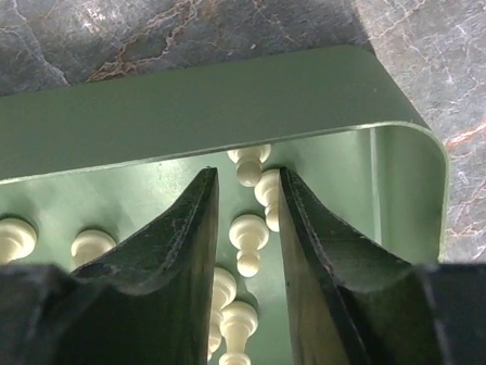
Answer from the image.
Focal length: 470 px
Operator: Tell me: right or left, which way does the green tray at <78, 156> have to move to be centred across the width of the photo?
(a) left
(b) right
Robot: b
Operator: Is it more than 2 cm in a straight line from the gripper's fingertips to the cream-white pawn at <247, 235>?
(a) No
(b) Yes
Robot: b
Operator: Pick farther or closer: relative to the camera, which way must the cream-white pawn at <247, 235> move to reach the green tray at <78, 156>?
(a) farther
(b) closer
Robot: b
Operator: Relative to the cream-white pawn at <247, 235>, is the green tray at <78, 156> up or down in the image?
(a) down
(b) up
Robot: b
